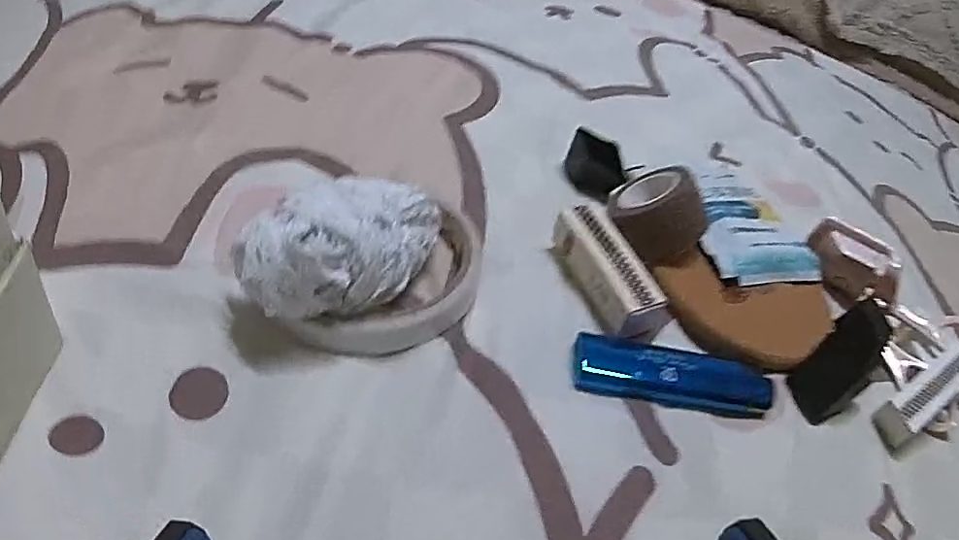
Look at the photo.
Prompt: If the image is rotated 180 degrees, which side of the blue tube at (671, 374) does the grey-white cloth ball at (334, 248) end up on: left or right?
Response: Right

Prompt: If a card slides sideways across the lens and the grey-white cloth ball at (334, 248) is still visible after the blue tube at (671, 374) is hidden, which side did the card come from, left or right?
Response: Right

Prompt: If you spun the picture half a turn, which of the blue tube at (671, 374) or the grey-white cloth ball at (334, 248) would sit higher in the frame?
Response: The blue tube

